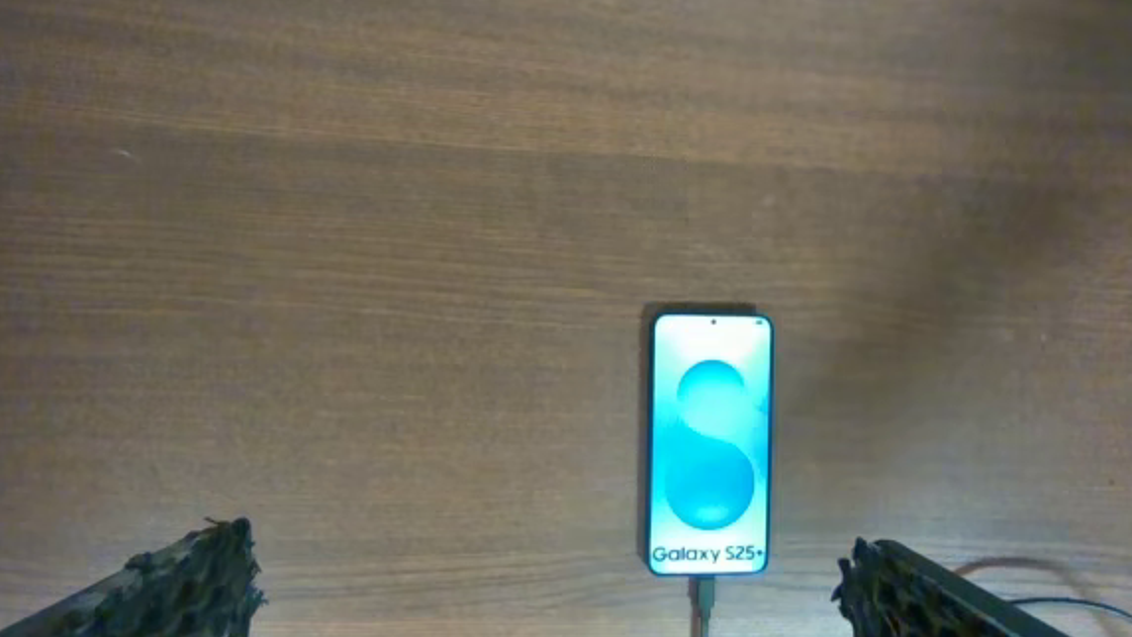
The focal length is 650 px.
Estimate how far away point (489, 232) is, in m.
0.384
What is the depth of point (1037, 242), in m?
0.426
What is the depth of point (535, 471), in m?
0.387
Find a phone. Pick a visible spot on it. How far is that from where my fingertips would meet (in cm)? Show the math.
Where the fingertips would meet: at (558, 570), depth ≈ 9.5 cm
Phone: at (709, 448), depth ≈ 38.8 cm
Forward = object depth − fingertip depth = 38.8 − 9.5 = 29.3 cm
Right of the fingertips ≈ 8.8 cm
Down from the fingertips ≈ 3.0 cm
Total distance = √(forward² + right² + down²) = √(29.3² + 8.8² + 3.0²) = 30.7 cm
